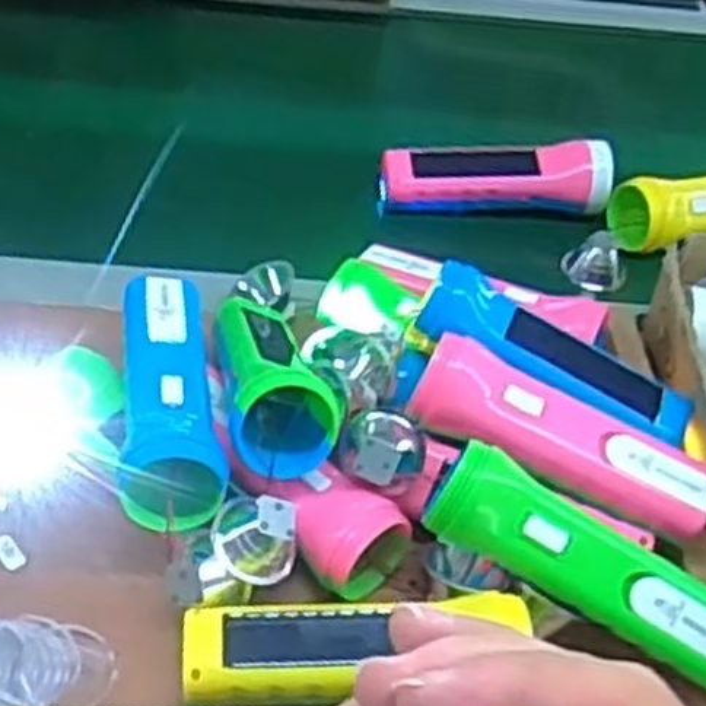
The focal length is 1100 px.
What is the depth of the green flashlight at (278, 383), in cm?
58.4
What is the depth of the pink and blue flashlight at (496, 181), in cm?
79.0
